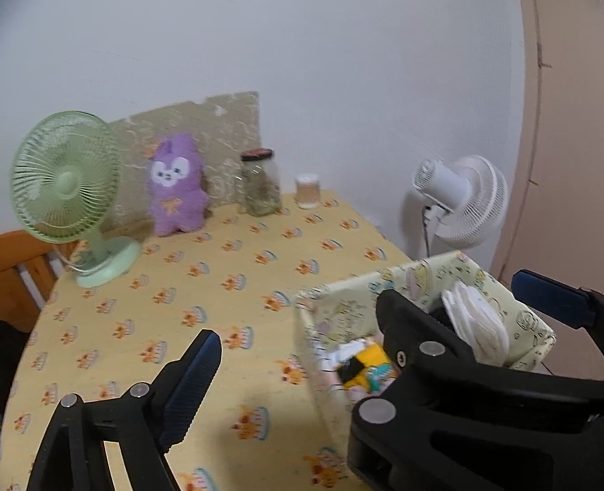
Pixel <289, 442>: more than 28 cm from the lens or not?
1) No 2) Yes
1) No

From the camera, how far is pixel <514, 317>?
1) 34.6 cm 2) 20.1 cm 3) 59.6 cm
2) 20.1 cm

Could you check which is nearer to the camera, pixel <400, 337> or pixel <298, 235>?
1) pixel <400, 337> 2) pixel <298, 235>
1) pixel <400, 337>

Guess how far pixel <520, 93> is from the lens.
1) 39.1 cm 2) 73.9 cm
2) 73.9 cm

Quick one: depth of pixel <472, 223>?
1) 25.4 cm 2) 63.0 cm 3) 16.1 cm 4) 40.0 cm
2) 63.0 cm

Please report the distance between the lens and pixel <343, 67>.
1) 115.1 cm 2) 217.2 cm 3) 61.0 cm
3) 61.0 cm

